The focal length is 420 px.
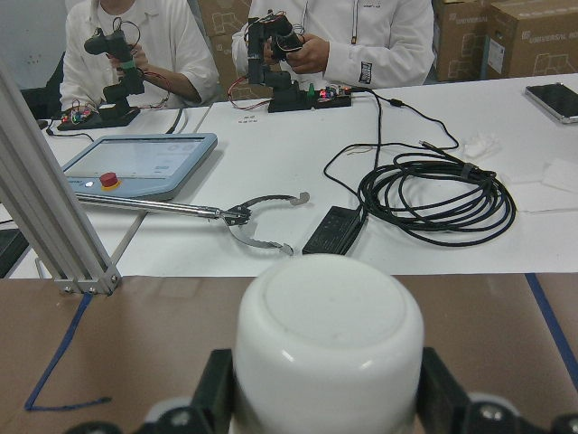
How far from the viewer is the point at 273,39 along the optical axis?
3.340 ft

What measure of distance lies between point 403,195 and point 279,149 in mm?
297

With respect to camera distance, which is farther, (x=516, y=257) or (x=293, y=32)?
(x=293, y=32)

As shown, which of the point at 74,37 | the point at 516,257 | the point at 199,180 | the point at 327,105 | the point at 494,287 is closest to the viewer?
the point at 494,287

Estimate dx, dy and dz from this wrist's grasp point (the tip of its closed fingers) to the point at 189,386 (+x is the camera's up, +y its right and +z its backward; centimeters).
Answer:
(-9.6, -10.4, -22.0)

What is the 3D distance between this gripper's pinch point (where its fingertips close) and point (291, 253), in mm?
442

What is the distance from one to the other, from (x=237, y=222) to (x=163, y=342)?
26.5 cm

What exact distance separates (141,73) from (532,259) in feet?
3.087

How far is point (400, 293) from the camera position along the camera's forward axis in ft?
0.430

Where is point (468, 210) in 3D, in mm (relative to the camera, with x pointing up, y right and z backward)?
(10, 260, -617)

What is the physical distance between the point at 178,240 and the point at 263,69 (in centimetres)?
50.7

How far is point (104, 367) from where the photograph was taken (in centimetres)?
40.8

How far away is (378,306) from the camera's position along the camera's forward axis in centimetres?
12.5

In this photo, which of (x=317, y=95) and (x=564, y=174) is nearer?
(x=564, y=174)

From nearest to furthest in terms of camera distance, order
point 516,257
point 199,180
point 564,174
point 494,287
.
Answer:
1. point 494,287
2. point 516,257
3. point 564,174
4. point 199,180

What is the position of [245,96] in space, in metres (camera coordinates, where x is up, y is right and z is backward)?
(0.335, -0.127, -1.166)

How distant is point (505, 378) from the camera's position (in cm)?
34.7

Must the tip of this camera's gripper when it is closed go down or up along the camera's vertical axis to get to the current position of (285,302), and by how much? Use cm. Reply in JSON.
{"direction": "up", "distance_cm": 3.2}

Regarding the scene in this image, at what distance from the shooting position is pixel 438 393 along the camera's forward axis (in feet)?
0.414

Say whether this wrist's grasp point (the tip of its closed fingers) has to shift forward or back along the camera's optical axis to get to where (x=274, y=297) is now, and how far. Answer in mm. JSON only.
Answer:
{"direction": "back", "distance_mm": 32}

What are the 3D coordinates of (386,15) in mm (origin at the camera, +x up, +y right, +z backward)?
(559, 264, -1166)

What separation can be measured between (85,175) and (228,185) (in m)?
0.284

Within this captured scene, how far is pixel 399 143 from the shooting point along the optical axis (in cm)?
80.9

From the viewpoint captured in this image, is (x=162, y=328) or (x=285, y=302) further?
(x=162, y=328)

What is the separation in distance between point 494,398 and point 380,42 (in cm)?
107.2

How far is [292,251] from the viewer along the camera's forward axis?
602 mm

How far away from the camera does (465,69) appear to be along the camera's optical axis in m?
2.671
